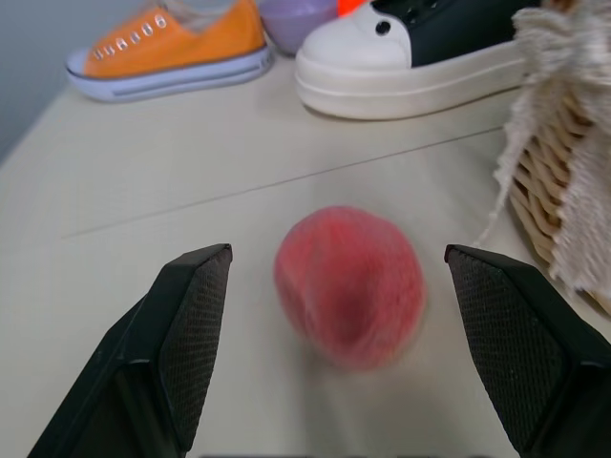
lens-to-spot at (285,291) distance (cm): 15
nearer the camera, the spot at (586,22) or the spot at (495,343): spot at (495,343)
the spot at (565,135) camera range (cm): 13
